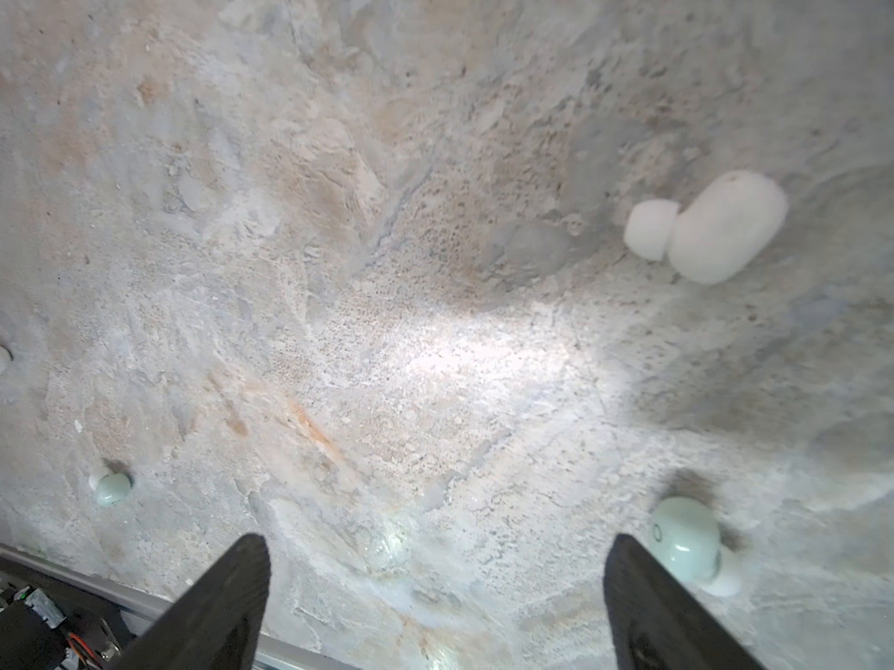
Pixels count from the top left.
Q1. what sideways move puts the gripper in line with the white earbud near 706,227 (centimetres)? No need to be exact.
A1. right 5 centimetres

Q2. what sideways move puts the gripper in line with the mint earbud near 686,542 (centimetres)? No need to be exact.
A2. right 7 centimetres

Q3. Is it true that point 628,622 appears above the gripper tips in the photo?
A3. no

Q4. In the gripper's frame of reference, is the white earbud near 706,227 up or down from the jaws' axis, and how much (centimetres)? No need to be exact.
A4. up 6 centimetres

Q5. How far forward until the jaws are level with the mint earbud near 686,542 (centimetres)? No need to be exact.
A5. around 2 centimetres

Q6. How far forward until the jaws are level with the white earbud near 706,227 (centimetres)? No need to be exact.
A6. around 2 centimetres

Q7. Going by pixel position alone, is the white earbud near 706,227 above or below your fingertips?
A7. above

